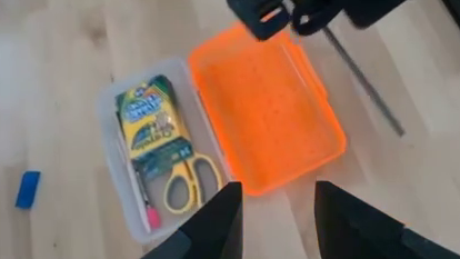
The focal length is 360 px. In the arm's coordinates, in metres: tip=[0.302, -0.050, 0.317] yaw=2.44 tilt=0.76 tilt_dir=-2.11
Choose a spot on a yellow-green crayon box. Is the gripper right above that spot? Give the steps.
Yellow-green crayon box: pixel (146, 117)
Where the gripper would land: (296, 258)
Offset right in the image ≈ -0.176 m
Offset up in the image ≈ 0.167 m
Image right, in the arm's axes = (cos(yaw), sin(yaw)) = (cos(2.44), sin(2.44)) = (-0.764, 0.645)
Image up, in the arm's axes = (-sin(yaw), cos(yaw)) = (-0.645, -0.764)
Move = offset right · image right + offset up · image up = -0.176 · (-0.764, 0.645) + 0.167 · (-0.645, -0.764) = (0.027, -0.241) m
New position = tip + move = (0.302, -0.050) + (0.027, -0.241) = (0.329, -0.291) m
Length of the move = √(0.027² + (-0.241)²) = 0.243 m
Lined up (within 0.02 m)? 0.243 ≥ 0.02, so no
